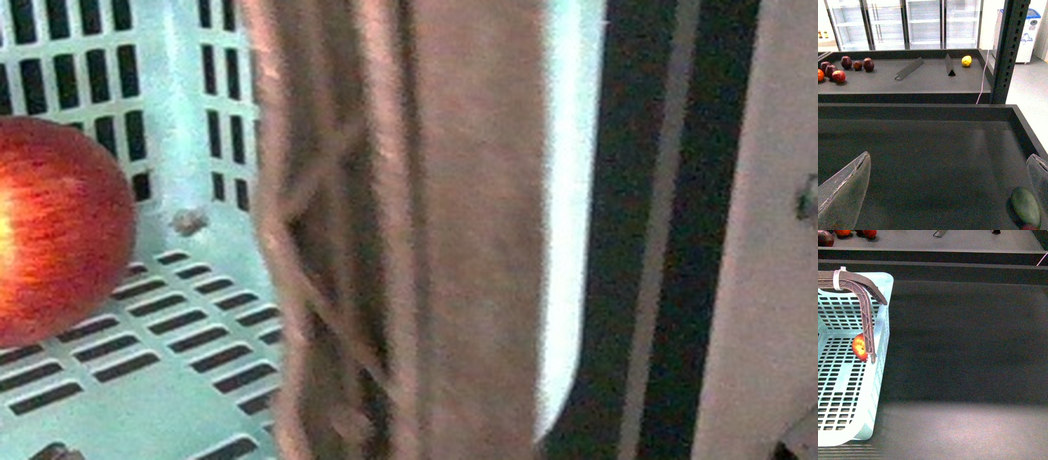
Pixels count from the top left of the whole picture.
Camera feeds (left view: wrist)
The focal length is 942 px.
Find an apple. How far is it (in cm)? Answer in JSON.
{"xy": [8, 231], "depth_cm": 30.4}
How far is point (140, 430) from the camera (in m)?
0.30
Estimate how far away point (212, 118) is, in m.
0.39
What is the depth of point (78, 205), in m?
0.32
